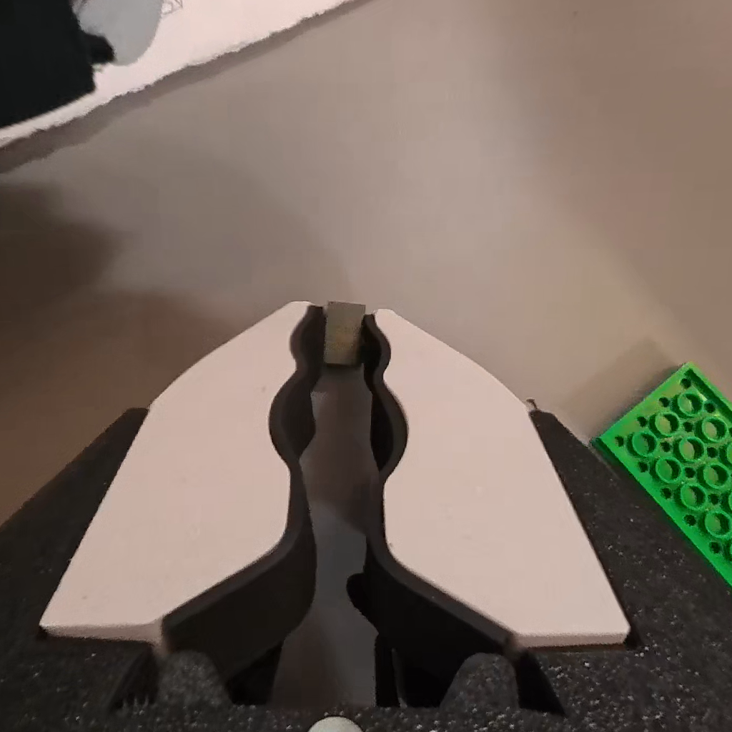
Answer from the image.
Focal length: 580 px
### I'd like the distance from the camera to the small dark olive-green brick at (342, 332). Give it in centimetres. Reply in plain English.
From the viewpoint of this photo, the small dark olive-green brick at (342, 332) is 14.4 cm away.

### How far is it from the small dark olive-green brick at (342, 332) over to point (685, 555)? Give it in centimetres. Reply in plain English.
The vector from the small dark olive-green brick at (342, 332) to point (685, 555) has a length of 9.0 cm.

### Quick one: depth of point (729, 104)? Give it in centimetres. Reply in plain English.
The estimated depth of point (729, 104) from the camera is 17.1 cm.

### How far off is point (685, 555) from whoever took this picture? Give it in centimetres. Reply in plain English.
Point (685, 555) is at a depth of 7.4 cm.

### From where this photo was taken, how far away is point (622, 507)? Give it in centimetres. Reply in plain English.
Point (622, 507) lies at roughly 8.0 cm from the camera.

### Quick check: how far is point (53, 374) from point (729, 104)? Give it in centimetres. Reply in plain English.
The Euclidean distance from point (53, 374) to point (729, 104) measures 20.2 cm.

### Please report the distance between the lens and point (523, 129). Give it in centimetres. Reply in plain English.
Looking through the camera, point (523, 129) is about 16.4 cm away.

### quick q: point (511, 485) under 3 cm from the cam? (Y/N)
N

